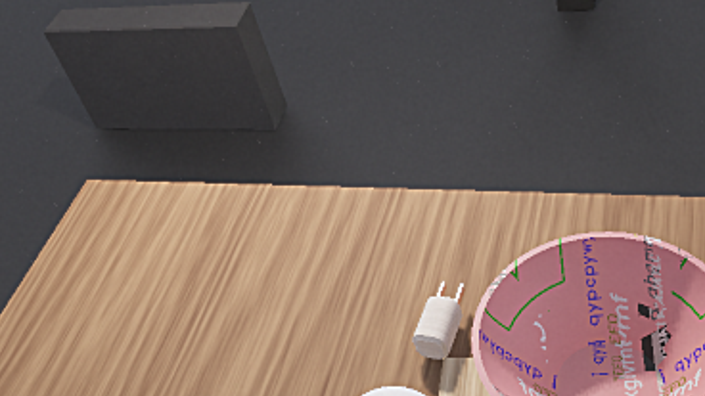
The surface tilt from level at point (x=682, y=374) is 49°.
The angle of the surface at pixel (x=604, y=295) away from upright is 38°.
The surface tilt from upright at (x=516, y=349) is 37°.
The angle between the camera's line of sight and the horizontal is 43°.
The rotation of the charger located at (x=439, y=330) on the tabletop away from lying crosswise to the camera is 68°.
